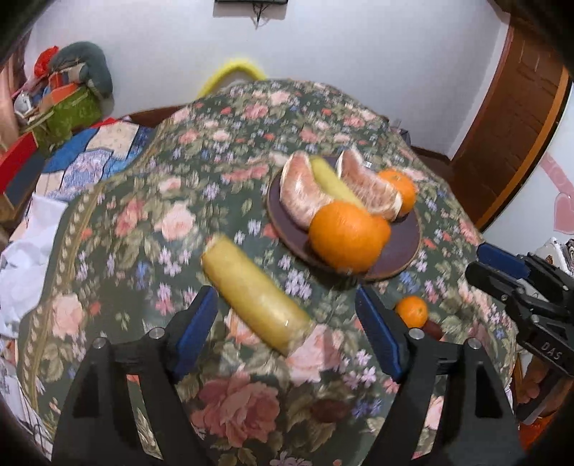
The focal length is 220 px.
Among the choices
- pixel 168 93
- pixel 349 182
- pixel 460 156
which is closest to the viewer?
pixel 349 182

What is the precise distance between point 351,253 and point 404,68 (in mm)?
1733

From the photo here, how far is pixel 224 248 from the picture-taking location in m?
0.172

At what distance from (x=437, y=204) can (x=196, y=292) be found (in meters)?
0.380

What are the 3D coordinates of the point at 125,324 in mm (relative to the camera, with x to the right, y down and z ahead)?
(-129, 75, 129)

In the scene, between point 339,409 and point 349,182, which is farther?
point 349,182

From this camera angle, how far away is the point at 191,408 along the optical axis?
104 mm

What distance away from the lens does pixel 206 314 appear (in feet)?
0.293

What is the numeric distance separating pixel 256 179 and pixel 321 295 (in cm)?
16.2

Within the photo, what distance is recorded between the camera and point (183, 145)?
37.8 centimetres

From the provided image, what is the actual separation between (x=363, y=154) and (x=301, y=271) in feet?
0.960

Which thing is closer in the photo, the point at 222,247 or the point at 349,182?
the point at 222,247

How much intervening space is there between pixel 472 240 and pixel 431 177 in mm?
163

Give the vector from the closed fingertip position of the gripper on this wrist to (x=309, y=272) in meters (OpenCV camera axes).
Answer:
(0.021, 0.004, 0.074)

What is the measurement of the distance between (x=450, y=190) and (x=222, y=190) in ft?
1.496

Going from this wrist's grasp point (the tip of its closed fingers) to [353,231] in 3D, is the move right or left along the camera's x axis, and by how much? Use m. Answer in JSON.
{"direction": "right", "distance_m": 0.050}

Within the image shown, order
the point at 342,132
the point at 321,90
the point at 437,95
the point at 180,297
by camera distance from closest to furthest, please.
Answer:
the point at 180,297
the point at 342,132
the point at 321,90
the point at 437,95

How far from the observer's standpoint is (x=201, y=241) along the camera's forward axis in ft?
0.659

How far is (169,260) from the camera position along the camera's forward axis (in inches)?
7.09

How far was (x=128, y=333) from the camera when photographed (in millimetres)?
124

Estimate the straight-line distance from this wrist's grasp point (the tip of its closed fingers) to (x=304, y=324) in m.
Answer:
0.035

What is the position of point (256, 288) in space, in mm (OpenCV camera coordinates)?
(-22, 41, 155)

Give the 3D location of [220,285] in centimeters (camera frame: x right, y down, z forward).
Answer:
(-5.1, 4.1, 15.9)

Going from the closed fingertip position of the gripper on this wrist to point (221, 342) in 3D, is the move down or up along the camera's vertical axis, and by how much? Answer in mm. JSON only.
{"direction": "down", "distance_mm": 50}

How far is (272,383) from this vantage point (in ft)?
0.435

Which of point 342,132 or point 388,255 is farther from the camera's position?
point 342,132

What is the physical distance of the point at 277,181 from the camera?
0.261 metres
